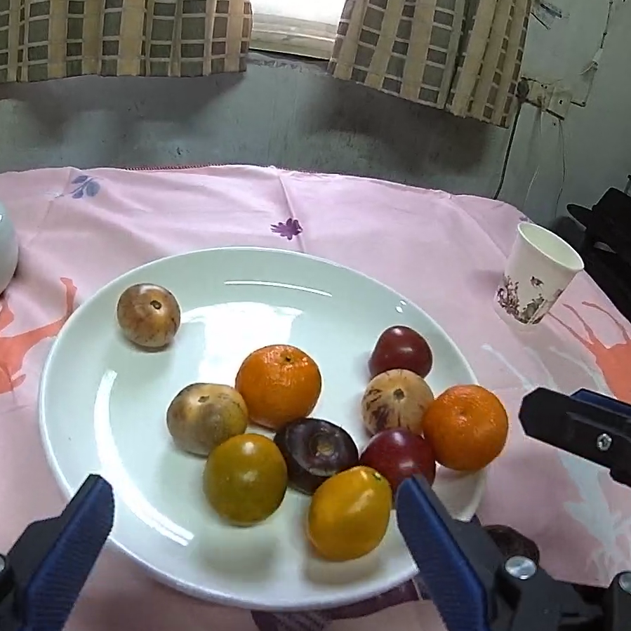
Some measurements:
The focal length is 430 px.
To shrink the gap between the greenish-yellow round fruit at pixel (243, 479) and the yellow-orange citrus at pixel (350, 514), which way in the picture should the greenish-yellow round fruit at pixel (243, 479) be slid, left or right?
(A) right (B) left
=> A
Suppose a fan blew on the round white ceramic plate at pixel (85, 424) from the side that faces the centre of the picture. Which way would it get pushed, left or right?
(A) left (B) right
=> A
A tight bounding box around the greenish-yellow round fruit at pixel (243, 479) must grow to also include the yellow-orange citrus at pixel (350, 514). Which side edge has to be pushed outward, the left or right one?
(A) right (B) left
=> A
